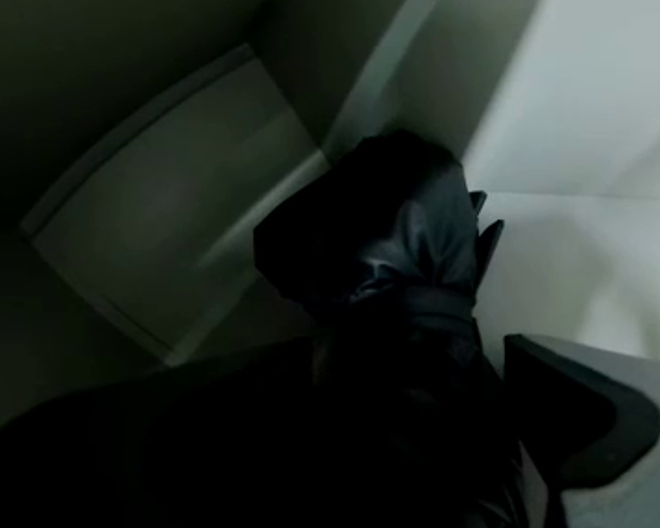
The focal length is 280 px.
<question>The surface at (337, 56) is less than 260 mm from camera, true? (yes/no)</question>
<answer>yes</answer>
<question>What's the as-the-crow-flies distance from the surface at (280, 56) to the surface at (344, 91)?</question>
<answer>~86 mm</answer>
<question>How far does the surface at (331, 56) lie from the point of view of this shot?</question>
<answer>Its depth is about 180 mm.</answer>
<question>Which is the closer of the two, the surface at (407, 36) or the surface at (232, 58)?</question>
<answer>I'd say the surface at (407, 36).</answer>
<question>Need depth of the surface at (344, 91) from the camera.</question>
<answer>The surface at (344, 91) sits about 203 mm away.</answer>
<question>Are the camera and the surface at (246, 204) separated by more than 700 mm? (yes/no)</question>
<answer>no</answer>
